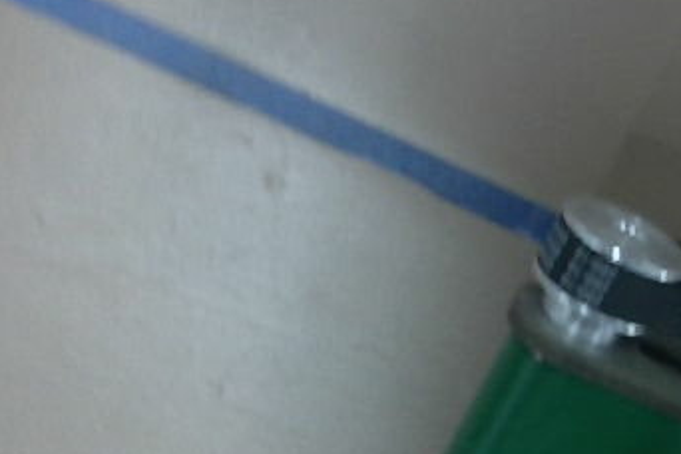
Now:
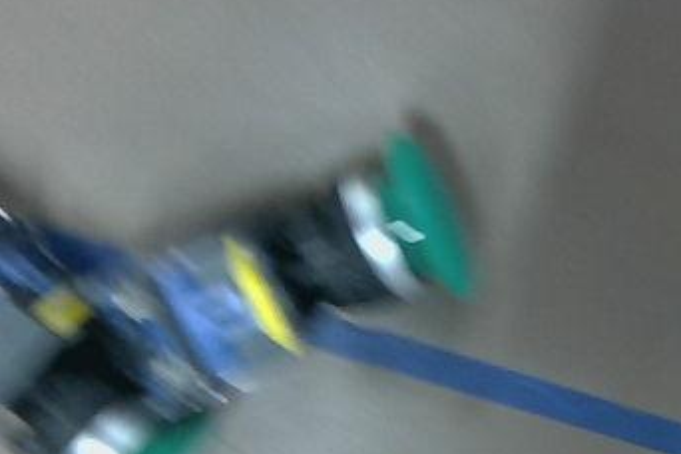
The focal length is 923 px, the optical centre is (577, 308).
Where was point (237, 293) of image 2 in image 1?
out of view
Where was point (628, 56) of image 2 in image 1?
out of view
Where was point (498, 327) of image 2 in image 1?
out of view
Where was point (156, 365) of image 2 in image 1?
out of view
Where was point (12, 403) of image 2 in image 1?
out of view
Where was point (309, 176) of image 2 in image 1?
out of view
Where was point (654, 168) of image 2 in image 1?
out of view
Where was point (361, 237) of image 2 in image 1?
out of view
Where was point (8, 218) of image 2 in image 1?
out of view
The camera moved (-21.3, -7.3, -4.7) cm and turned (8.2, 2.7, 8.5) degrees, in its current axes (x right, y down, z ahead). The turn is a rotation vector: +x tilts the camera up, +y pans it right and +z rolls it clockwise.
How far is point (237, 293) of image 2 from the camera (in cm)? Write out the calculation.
In image 1: out of view, so can't triangulate
Depth ≈ 19.5 cm
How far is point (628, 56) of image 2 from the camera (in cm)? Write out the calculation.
In image 1: out of view, so can't triangulate
Depth ≈ 22.4 cm
